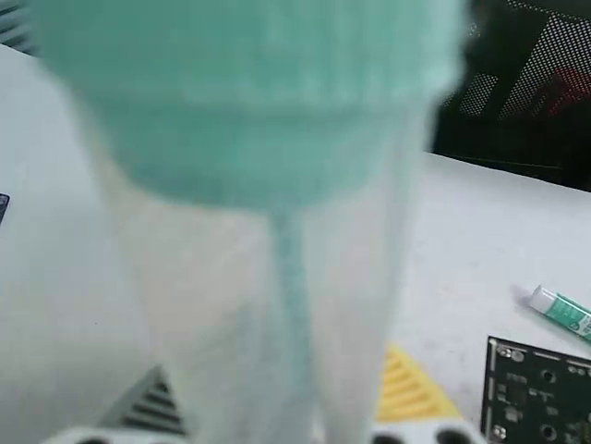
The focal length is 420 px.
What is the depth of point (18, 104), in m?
0.437
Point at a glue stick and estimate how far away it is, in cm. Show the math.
Pixel: (563, 310)
Endpoints: (556, 322), (569, 299)
Span in the image = √((569 - 556)² + (322 - 299)²) = 26 px
True span ≈ 2.0 cm
Distance = focal length × true span / span in the image = 420 × 2.0 / 26 = 32.3 cm
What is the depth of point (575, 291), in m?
0.330
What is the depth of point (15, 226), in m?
0.313
